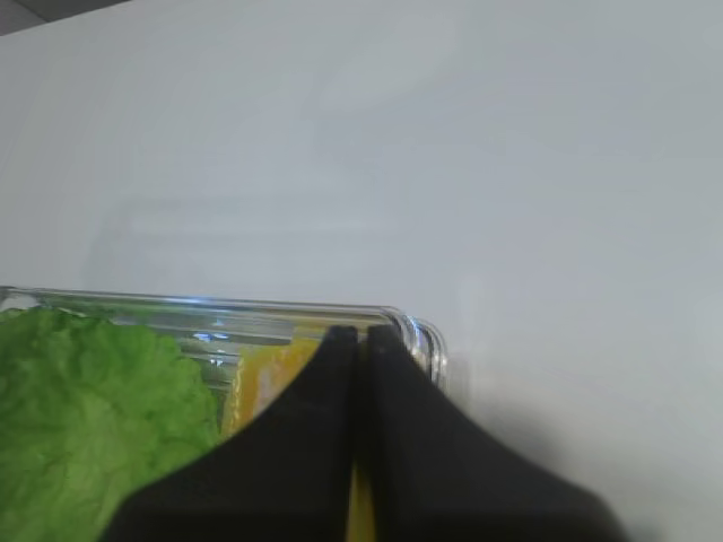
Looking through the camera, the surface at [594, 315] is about 7.6 inches away.
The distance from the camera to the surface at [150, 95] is 13.3 inches.
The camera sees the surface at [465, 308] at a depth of 8.4 inches.
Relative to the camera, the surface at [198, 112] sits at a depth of 12.3 inches.
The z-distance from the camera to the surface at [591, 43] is 8.6 inches.
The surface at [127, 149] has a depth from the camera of 13.1 inches.
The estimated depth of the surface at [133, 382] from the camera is 9.2 inches.
